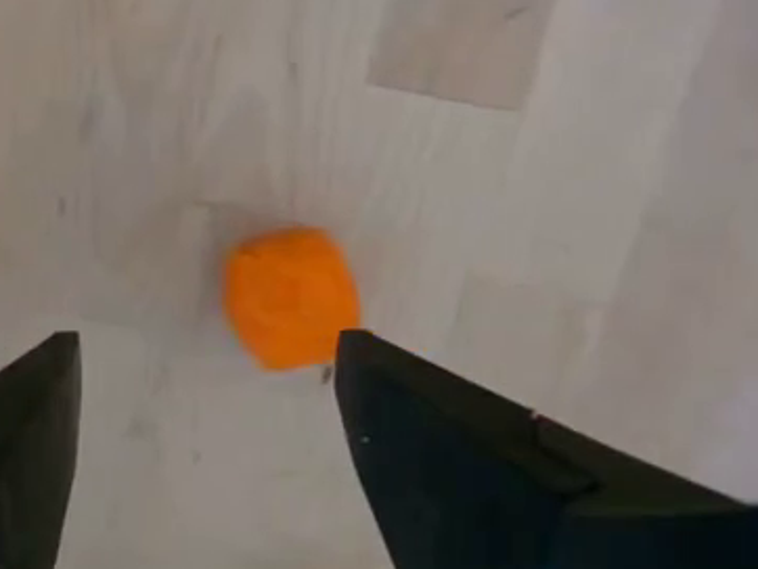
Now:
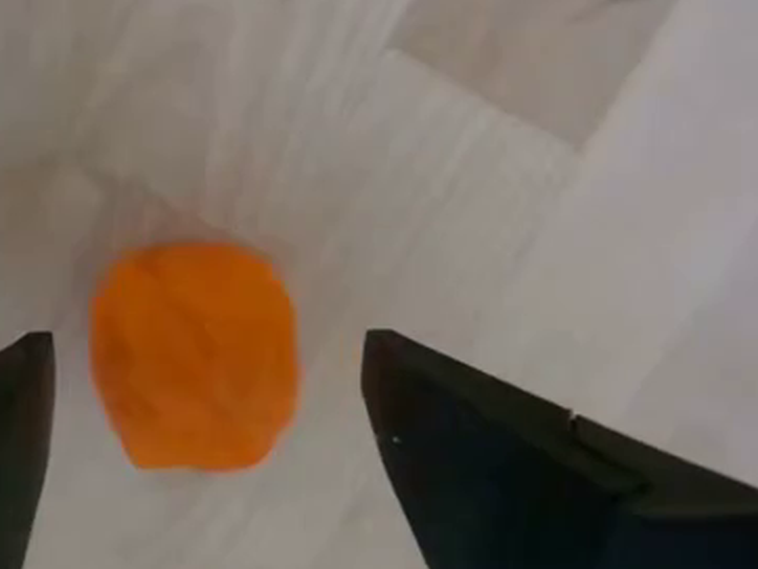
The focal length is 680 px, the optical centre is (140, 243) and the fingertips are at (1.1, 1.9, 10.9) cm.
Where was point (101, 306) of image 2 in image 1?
[225, 283]
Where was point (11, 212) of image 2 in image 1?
[159, 239]
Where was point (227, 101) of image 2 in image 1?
[274, 146]
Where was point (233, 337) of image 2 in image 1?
[307, 282]
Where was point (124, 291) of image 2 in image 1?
[236, 270]
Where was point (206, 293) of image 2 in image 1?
[285, 259]
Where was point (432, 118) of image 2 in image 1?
[408, 122]
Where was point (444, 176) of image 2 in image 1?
[426, 159]
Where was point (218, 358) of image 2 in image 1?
[301, 296]
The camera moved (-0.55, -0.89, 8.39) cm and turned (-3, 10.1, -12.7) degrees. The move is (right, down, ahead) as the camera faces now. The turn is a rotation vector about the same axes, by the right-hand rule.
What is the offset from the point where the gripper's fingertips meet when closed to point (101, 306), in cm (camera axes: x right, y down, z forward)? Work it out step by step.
Same point in image 1: (225, 283)
Lens distortion: small
Without the rotation = (225, 283) rotated by (3, -10.1, 12.7) degrees = (99, 252)
Disparity in y = 252 - 306 = -54 px
Pixels from centre = 252 - 243 = 9 px
Depth = (focal length × move down - pixels from centre × move ahead) / disparity = (680 × (-0.89) - 9 × 8.39) / (-54) = (-605.2 - 75.51) / (-54) = -680.71 / (-54) = 12.6 cm
Right of the camera = (x - centre x) × depth / focal length = (101 - 140) × 12.6 / 680 = -0.7 cm
Down from the camera = (y - centre y) × depth / focal length = (306 - 243) × 12.6 / 680 = 1.2 cm
Offset = (right, down, depth) - fingertips = (-0.7, 1.2, 12.6) - (1.1, 1.9, 10.9) = (-1.8, -0.7, 1.7) cm
Between the fingers? no
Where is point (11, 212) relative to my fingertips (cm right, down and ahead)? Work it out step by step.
Same point in image 1: (159, 239)
Lens distortion: small
Without the rotation = (159, 239) rotated by (3, -10.1, 12.7) degrees = (44, 194)
Disparity in x = 44 - 11 = 33 px
Pixels from centre = 44 - 140 = -96 px
Depth = (focal length × move right - pixels from centre × move ahead) / disparity = (680 × (-0.55) - (-96) × 8.39) / 33 = (-374 - (-805.44)) / 33 = 431.44 / 33 = 13.1 cm
Right of the camera = (x - centre x) × depth / focal length = (11 - 140) × 13.1 / 680 = -2.5 cm
Down from the camera = (y - centre y) × depth / focal length = (212 - 243) × 13.1 / 680 = -0.6 cm
Offset = (right, down, depth) - fingertips = (-2.5, -0.6, 13.1) - (1.1, 1.9, 10.9) = (-3.6, -2.5, 2.2) cm
Between the fingers? no
